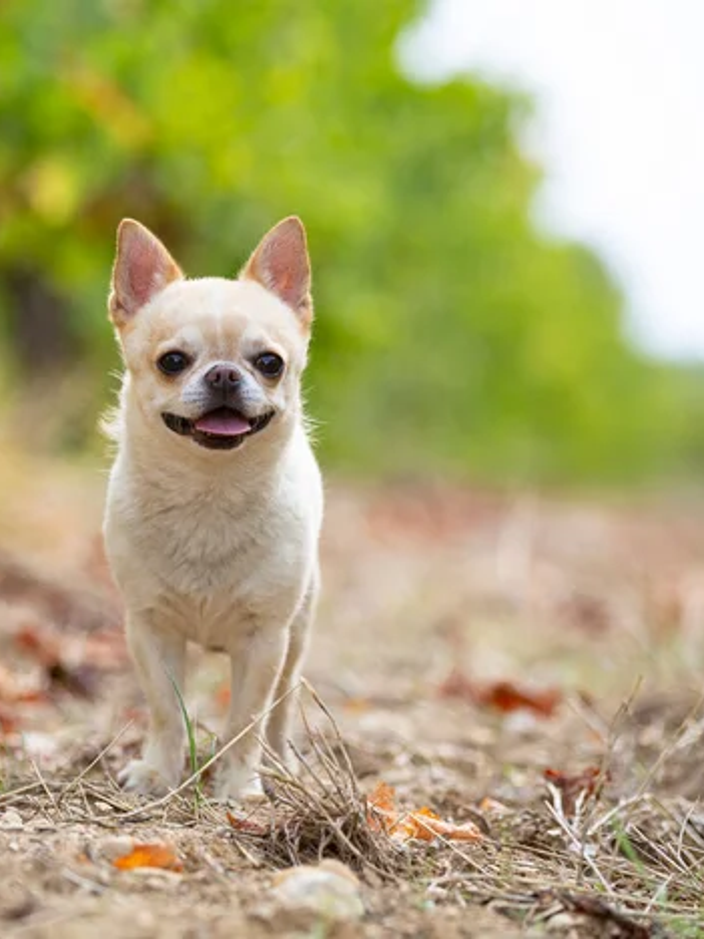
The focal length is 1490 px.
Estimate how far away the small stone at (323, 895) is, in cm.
256.8
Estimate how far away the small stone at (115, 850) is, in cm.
272.1
